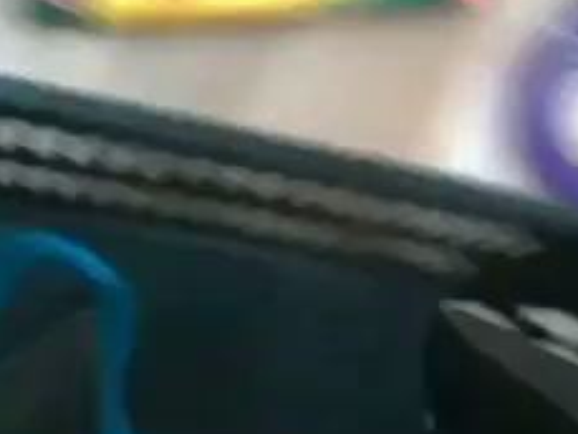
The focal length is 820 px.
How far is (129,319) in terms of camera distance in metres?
0.178

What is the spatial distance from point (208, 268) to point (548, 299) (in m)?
0.073

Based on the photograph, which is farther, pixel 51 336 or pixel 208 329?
pixel 208 329

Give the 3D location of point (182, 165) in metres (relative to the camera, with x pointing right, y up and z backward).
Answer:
(-0.019, 0.009, -0.143)

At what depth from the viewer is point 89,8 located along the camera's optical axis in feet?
0.600

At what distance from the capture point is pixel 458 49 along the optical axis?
0.704ft

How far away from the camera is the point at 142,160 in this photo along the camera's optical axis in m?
0.142

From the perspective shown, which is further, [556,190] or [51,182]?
[556,190]

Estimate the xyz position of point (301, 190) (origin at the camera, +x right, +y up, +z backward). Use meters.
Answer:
(0.002, 0.005, -0.151)

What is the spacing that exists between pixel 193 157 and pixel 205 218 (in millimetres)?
32

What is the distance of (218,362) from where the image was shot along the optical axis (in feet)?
0.605

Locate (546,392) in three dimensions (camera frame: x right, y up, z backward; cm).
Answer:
(2.5, -1.7, -8.2)

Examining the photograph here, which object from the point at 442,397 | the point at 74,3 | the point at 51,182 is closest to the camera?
the point at 442,397

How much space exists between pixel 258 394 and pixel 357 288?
0.034m

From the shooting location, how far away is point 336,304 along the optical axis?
194 millimetres

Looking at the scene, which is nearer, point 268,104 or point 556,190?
point 268,104

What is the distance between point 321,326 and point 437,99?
2.58 inches

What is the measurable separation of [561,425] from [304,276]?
4.59 inches

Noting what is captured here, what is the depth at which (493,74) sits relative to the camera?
0.713ft

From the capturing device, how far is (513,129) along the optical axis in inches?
8.56

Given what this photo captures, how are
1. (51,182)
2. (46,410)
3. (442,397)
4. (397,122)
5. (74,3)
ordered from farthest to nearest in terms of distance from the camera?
(397,122)
(74,3)
(51,182)
(442,397)
(46,410)

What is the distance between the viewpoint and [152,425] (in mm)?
179
